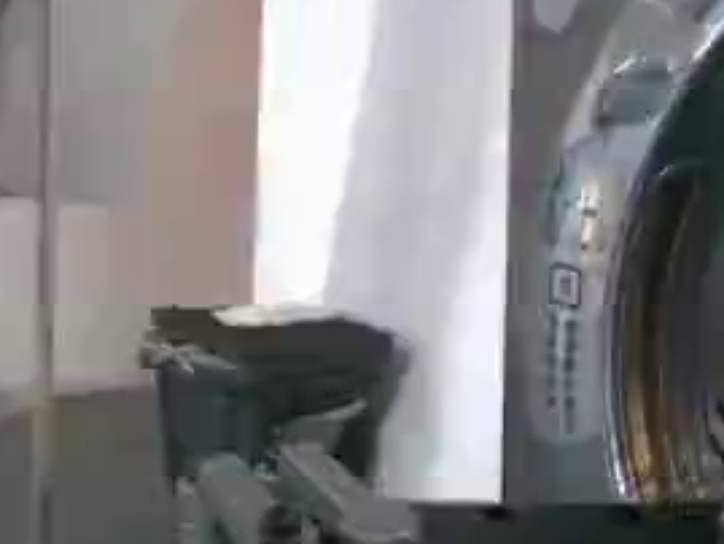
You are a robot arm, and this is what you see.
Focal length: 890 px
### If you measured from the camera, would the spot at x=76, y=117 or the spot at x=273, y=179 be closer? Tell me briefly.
The spot at x=76, y=117 is the nearer one.

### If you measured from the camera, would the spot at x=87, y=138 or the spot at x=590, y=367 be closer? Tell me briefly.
The spot at x=590, y=367 is the nearer one.

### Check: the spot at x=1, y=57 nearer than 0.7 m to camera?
No

